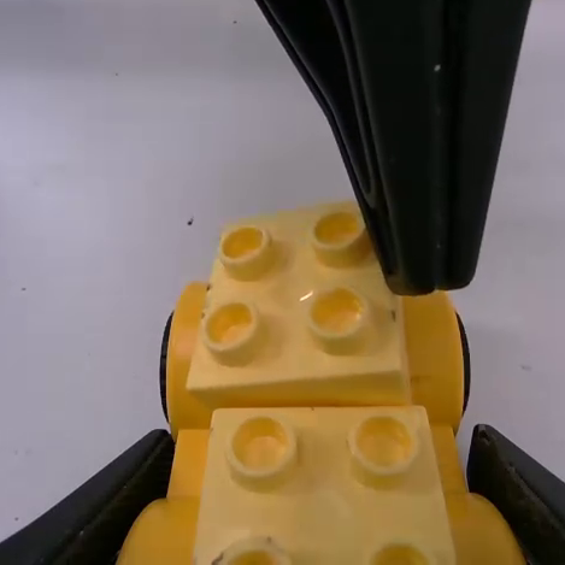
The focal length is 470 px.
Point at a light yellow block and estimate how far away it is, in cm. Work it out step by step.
Position in the image: (309, 486)
Opposite edges: (204, 486), (440, 486)
Size in pixels = 440 − 204 = 236 px
Physical size ≈ 3.2 cm
Distance = focal length × physical size ÷ size in pixels = 470 × 3.2 ÷ 236 = 6.4 cm
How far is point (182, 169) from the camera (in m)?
0.178
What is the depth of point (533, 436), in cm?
11.1
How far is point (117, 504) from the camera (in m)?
0.065
